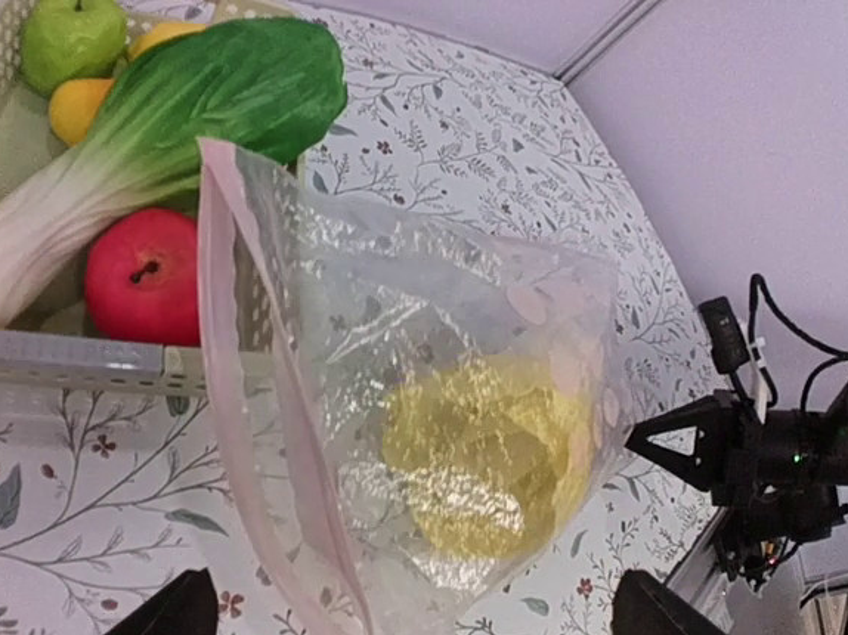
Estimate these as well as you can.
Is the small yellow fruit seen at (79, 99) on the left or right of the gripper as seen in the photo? left
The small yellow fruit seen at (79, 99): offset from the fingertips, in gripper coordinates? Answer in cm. left: 20, up: 12, forward: 21
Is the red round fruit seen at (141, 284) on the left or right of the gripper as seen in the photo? left
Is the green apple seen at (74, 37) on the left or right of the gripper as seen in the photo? left
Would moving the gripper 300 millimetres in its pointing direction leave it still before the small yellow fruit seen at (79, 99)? No
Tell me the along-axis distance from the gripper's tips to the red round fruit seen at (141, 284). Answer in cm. 13
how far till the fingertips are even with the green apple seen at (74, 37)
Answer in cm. 22
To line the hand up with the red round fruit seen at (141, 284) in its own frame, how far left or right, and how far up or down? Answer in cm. left: 12, up: 3
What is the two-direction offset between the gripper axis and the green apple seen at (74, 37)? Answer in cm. left: 21, up: 17
